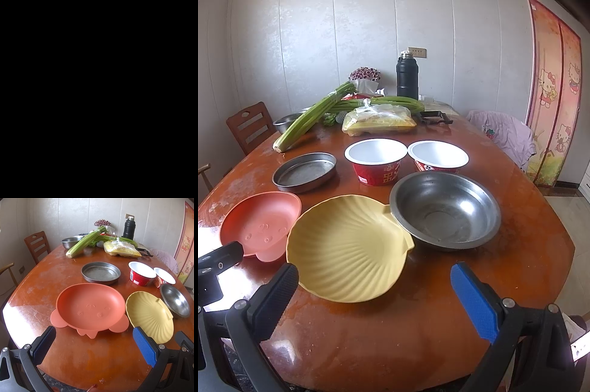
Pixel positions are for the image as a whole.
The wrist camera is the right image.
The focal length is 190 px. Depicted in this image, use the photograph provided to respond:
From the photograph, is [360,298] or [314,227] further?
[314,227]

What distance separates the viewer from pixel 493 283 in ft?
0.584

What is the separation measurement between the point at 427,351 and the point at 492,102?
1552 millimetres

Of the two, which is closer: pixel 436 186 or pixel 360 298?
pixel 360 298

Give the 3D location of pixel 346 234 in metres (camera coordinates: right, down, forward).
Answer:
(-0.061, 0.048, 0.227)

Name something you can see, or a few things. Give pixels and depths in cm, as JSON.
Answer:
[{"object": "steel bowl", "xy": [446, 211], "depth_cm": 26.9}, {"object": "yellow shell-shaped plate", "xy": [348, 247], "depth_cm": 21.0}, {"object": "flat steel pan", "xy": [304, 172], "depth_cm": 36.3}]

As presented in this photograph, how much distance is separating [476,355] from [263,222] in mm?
338

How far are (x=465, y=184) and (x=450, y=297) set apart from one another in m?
0.163

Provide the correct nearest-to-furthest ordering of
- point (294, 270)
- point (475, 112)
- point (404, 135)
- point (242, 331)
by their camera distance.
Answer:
point (242, 331)
point (294, 270)
point (404, 135)
point (475, 112)

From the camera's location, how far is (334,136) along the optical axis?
1.736ft

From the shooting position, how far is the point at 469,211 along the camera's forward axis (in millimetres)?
259

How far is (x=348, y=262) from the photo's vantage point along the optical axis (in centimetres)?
19.3

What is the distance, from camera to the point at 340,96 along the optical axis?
1.960 feet

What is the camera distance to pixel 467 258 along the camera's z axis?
208 millimetres

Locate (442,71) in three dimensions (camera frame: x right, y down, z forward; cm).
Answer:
(35.6, -87.0, 103.9)

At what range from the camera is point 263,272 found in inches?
6.96

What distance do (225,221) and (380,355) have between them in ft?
0.982

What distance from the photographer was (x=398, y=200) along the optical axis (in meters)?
0.232
